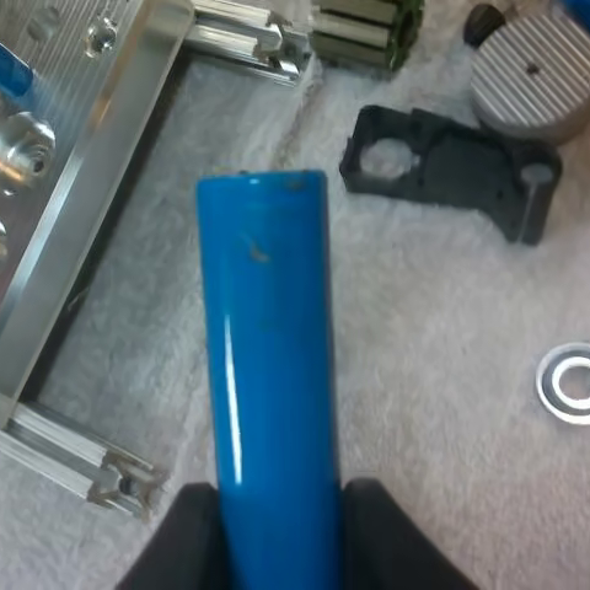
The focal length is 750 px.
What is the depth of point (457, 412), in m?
0.305
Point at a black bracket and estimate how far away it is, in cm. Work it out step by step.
Location: (482, 171)
Opposite edges: (351, 138), (550, 199)
Size in the image = √((550 - 351)² + (199 - 138)²) = 208 px
Physical size ≈ 8.8 cm
Depth = focal length · physical size / size in the image = 750 · 8.8 / 208 = 31.7 cm
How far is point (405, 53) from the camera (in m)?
0.339
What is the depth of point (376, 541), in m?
0.074
